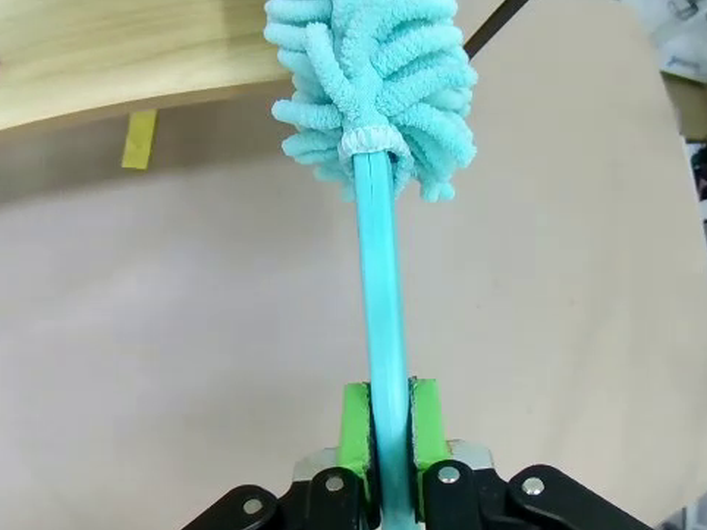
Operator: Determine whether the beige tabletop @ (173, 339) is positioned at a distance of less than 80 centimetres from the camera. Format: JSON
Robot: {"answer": true}
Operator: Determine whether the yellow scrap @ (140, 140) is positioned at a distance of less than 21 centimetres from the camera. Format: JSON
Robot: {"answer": false}
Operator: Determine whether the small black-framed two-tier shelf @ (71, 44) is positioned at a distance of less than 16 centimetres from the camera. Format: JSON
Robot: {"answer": false}
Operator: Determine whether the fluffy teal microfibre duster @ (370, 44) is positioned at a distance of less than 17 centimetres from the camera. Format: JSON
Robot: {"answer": true}
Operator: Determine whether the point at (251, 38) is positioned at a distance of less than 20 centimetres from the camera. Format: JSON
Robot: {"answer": false}
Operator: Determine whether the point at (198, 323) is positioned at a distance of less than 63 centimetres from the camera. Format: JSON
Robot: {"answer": true}
